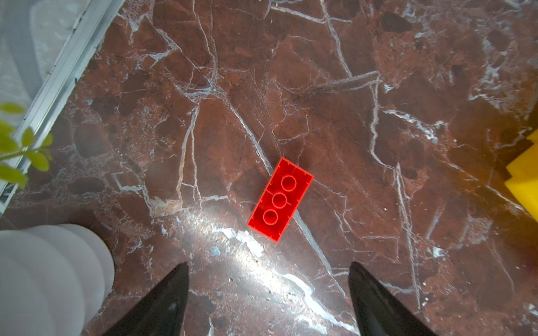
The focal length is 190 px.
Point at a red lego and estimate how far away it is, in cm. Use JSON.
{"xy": [290, 181], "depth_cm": 16.3}
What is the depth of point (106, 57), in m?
0.178
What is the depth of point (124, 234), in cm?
19.6
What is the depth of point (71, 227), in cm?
18.5
